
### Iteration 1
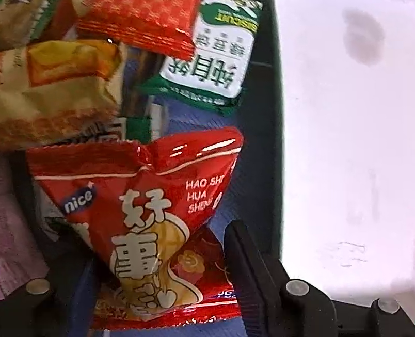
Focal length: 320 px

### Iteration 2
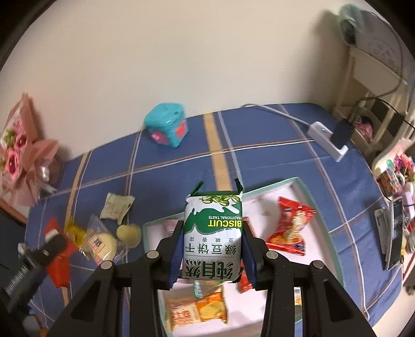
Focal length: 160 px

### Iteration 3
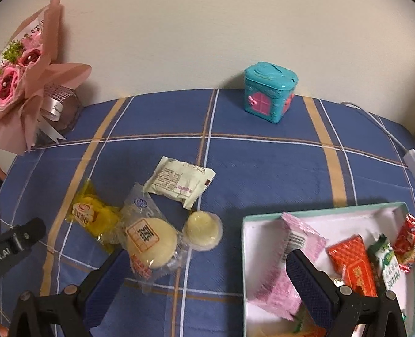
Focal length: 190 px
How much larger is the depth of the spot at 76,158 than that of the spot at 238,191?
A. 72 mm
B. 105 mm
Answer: A.
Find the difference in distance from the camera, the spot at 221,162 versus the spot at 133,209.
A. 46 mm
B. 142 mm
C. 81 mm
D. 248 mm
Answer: C.
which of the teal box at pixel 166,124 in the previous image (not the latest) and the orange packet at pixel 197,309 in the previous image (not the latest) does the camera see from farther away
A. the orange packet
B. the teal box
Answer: B.
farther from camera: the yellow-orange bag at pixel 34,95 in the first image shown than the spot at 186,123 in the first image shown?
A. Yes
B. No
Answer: B.
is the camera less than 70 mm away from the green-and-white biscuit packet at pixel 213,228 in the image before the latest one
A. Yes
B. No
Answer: B.
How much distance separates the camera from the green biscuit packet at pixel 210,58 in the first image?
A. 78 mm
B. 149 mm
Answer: B.
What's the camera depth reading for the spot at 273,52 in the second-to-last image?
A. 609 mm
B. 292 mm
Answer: B.
